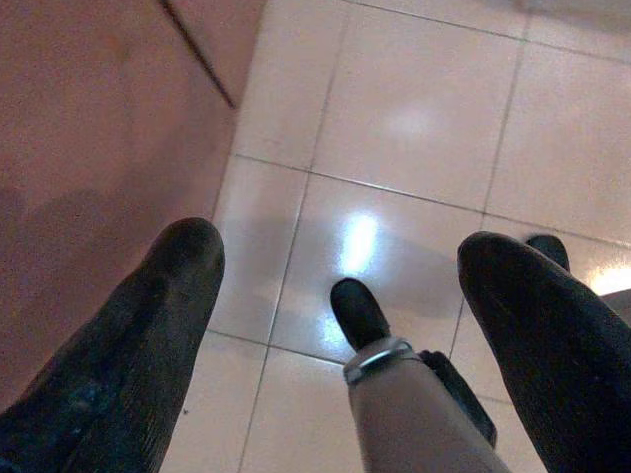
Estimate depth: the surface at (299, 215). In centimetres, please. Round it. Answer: I'd estimate 67 centimetres.
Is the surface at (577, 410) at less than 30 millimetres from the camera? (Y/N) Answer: N
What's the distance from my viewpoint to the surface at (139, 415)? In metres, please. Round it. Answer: 0.06 metres.
